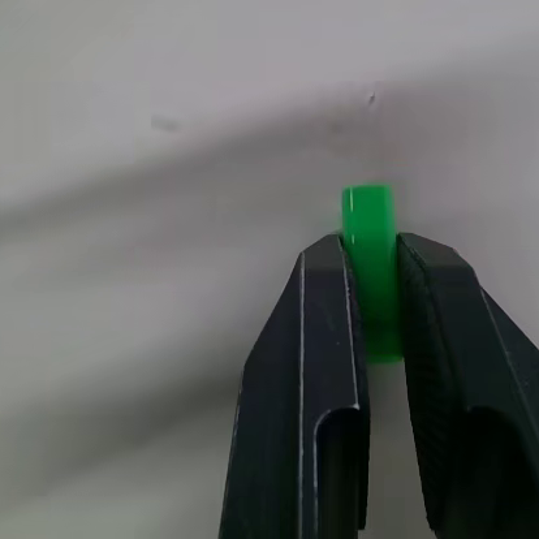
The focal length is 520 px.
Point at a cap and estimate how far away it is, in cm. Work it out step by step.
Pixel: (369, 227)
Edge pixels: (367, 185), (375, 362)
Size in pixels = √((375 − 367)² + (362 − 185)²) = 177 px
Actual size ≈ 3.2 cm
Distance = focal length × actual size ÷ size in pixels = 520 × 3.2 ÷ 177 = 9.4 cm
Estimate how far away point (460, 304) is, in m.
0.069
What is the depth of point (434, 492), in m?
0.068
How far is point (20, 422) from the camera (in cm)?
9.1
